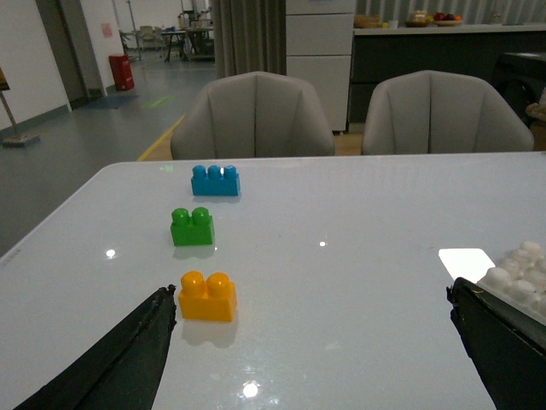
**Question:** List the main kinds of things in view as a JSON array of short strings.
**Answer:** ["toy blocks", "table", "chairs", "gripper fingers", "curtain", "counter"]

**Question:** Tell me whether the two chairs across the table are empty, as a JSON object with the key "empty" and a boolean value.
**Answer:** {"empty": true}

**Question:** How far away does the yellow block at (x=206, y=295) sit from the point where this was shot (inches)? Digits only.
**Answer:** 15.7

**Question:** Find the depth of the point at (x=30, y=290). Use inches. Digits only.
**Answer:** 19.1

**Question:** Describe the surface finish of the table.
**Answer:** The table has a smooth, glossy white surface that reflects the lights.

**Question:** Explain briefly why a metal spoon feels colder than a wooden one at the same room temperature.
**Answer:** Metal conducts heat away from your hand faster than wood does, so it feels colder.

